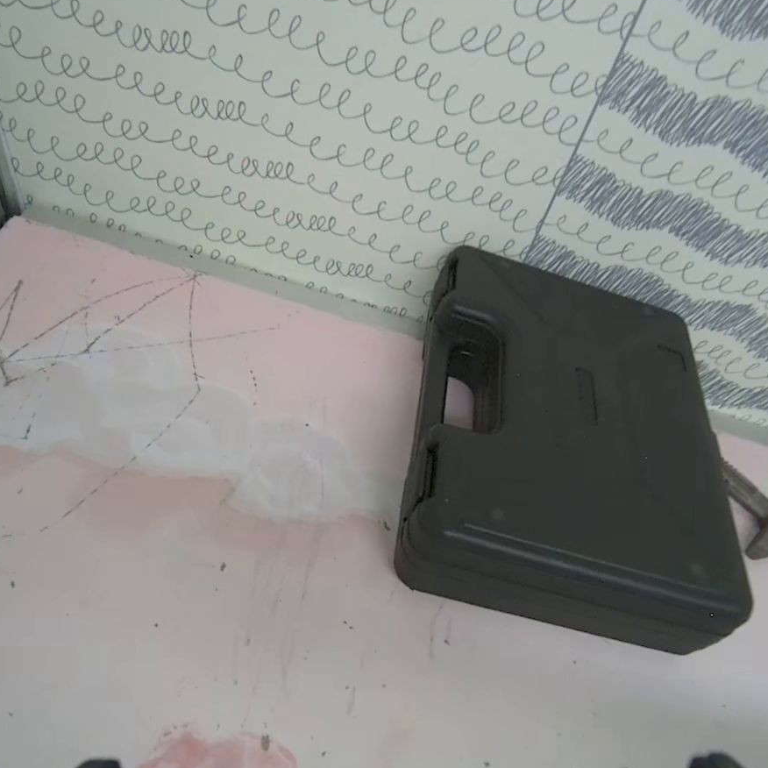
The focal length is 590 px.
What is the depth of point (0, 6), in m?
0.35
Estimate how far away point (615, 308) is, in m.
0.42
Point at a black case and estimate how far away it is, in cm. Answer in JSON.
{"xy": [565, 516], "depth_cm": 30.6}
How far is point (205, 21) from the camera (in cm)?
34.5
